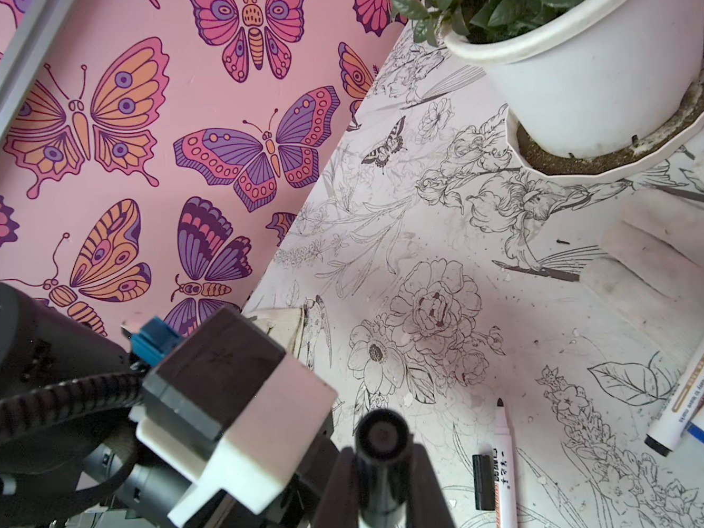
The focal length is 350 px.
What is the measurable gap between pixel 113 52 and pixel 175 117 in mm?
100

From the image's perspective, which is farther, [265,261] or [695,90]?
[265,261]

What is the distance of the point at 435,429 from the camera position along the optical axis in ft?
1.021

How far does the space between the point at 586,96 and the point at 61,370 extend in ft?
1.048

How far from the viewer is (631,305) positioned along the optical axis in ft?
0.756

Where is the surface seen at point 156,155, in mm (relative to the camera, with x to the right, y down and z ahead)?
(-304, -158, 587)

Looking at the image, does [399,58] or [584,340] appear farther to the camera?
[399,58]

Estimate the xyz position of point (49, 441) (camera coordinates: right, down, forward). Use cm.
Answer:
(-11.0, 6.1, 14.0)

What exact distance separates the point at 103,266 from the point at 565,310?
672mm

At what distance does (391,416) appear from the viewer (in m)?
0.081

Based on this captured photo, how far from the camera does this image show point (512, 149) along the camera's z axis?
1.090 feet

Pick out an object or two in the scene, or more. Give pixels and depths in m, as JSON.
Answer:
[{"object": "black pen cap", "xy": [382, 448], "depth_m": 0.080}]

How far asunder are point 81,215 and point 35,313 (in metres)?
0.536

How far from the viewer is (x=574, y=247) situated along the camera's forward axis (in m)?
0.277

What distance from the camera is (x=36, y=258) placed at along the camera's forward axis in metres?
0.575

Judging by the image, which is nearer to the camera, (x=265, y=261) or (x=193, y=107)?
(x=193, y=107)

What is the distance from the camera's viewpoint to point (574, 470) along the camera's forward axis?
0.226 m

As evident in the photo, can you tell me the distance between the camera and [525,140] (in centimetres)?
33.8
